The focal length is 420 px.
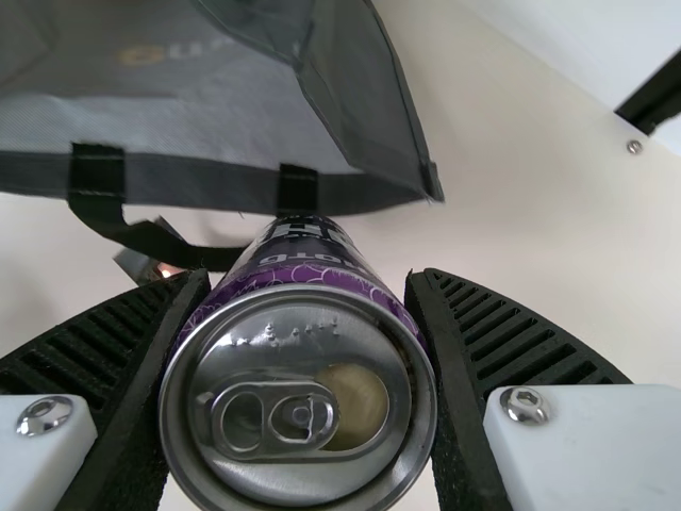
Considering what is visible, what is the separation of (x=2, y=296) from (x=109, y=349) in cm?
40.6

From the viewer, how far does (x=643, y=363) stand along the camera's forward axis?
1.162ft

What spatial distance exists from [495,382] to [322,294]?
0.04 metres

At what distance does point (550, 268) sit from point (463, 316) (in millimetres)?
323

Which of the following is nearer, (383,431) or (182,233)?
(383,431)

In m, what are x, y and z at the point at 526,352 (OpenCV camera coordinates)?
(0.036, 0.019, 0.080)

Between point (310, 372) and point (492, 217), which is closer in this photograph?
point (310, 372)

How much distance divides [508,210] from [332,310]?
0.35m

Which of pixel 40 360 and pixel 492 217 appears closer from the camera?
pixel 40 360

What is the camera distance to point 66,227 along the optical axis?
39.9cm

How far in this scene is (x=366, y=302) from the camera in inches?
3.27

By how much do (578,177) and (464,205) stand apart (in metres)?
0.11

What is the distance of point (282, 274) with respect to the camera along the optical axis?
8.6 centimetres

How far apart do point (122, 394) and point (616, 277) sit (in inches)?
16.22

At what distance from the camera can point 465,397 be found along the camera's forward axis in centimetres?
7.3

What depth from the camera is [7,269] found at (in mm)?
391

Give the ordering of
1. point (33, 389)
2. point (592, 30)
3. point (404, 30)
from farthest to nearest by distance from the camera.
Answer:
point (404, 30)
point (592, 30)
point (33, 389)

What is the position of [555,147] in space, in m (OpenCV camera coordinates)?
(0.207, -0.103, 0.400)

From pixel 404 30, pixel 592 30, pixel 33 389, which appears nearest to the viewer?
pixel 33 389

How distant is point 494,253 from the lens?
14.95 inches

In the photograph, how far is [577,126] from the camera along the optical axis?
404mm

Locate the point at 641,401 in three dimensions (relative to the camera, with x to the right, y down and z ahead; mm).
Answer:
(46, 23, 63)

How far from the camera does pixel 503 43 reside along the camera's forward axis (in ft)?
1.40
